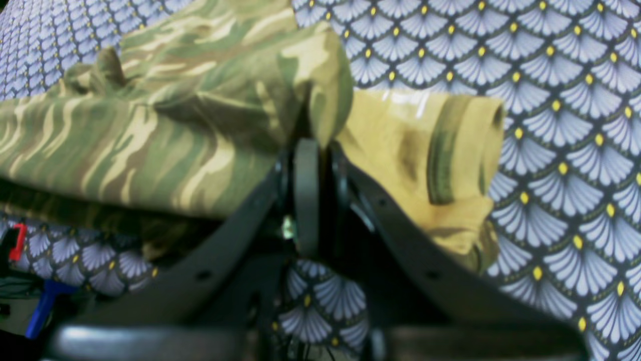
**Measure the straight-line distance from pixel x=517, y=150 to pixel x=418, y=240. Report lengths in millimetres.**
137 millimetres.

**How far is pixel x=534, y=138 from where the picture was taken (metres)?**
0.163 metres.

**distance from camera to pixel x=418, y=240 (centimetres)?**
6.8 centimetres.

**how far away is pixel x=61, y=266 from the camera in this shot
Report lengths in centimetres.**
22.1 centimetres.

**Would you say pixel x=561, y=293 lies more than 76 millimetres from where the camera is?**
Yep.

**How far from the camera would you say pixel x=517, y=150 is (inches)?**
6.4 inches.

